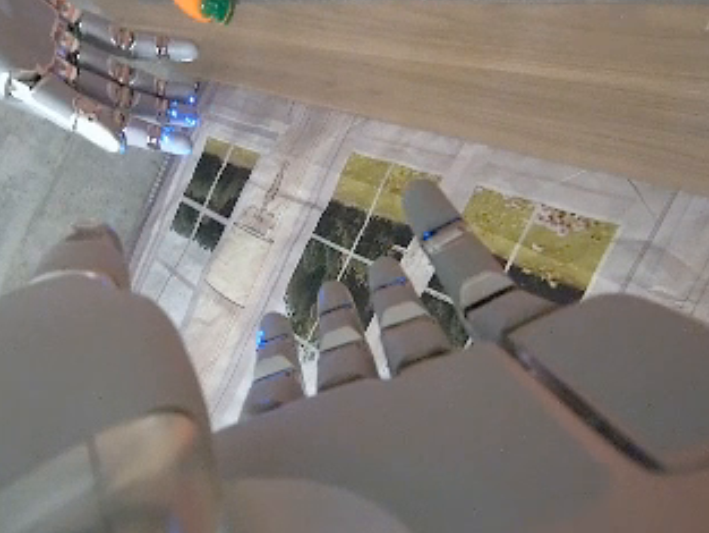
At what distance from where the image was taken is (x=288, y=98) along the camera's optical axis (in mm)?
841

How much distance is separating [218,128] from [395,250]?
18.92 inches

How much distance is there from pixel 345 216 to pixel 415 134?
13.4cm

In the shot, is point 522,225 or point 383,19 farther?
point 522,225

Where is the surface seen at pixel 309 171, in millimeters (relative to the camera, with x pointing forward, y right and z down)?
(786, -75, -135)

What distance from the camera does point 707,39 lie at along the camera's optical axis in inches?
13.71

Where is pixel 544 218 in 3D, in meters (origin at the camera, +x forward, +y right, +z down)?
(0.592, 0.189, -0.046)

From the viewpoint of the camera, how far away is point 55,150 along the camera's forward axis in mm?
890

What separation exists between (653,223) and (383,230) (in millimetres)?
273

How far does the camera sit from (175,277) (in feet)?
2.932

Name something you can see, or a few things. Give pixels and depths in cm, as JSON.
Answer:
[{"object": "orange toy carrot", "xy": [200, 1], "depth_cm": 54.5}]

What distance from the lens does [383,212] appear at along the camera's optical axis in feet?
2.279

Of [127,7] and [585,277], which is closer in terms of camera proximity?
[585,277]

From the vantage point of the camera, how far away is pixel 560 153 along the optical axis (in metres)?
0.578

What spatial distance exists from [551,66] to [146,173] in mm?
871

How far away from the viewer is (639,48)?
1.241ft

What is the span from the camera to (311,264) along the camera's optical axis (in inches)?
28.75
